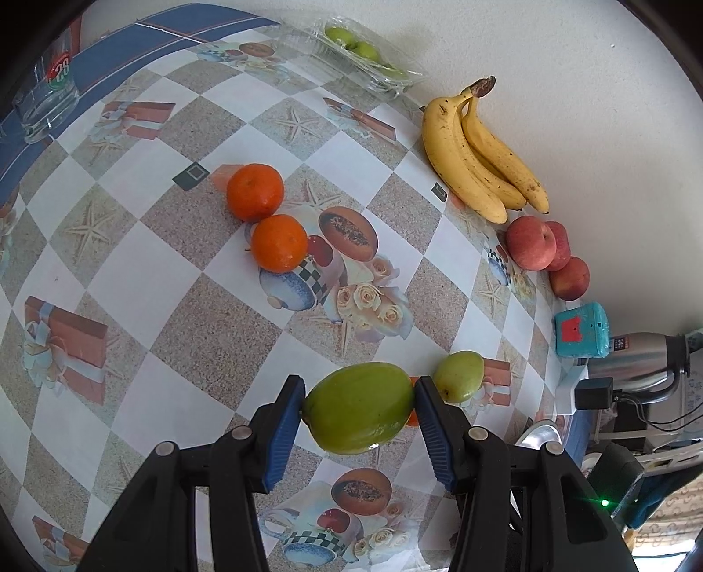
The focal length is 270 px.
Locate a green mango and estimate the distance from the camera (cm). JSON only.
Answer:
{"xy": [358, 407], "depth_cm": 9.7}

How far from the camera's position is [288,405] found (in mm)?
92

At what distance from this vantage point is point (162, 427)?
11.9 centimetres

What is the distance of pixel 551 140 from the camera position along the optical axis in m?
0.255

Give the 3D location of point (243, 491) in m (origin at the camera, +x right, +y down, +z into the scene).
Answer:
(-0.027, 0.044, 0.051)

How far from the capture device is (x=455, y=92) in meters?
0.272

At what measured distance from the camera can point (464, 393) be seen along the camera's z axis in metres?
0.185

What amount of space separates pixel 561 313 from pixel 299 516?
1.432 ft

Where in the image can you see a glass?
[46, 101]

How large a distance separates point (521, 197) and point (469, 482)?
35.7cm

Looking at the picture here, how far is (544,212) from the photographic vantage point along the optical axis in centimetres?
29.6

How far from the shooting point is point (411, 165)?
0.824 ft

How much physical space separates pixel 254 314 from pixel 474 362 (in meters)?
0.164

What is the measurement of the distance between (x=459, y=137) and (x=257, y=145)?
231 mm

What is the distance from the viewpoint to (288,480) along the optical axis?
0.146 meters

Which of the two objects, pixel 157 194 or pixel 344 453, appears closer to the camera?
pixel 344 453

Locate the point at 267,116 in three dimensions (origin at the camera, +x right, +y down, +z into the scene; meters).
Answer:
(-0.079, -0.171, 0.185)

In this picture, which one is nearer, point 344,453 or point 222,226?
point 344,453

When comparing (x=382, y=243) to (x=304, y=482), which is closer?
(x=304, y=482)
